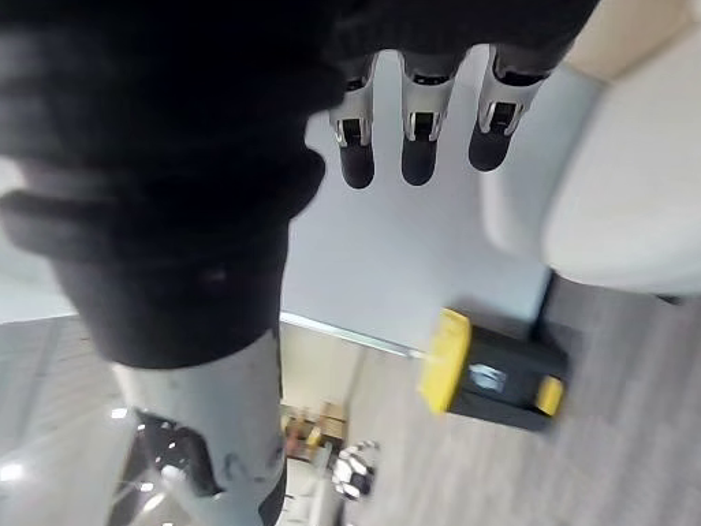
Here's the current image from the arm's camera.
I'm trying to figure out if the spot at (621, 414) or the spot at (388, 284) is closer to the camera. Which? The spot at (621, 414)
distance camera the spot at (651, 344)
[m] 1.000 meters
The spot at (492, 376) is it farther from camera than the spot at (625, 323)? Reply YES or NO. YES
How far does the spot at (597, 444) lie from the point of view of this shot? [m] 1.065 meters
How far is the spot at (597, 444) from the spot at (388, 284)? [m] 0.924 meters
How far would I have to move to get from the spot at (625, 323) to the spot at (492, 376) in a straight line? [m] 0.468 meters
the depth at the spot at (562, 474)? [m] 1.163 meters
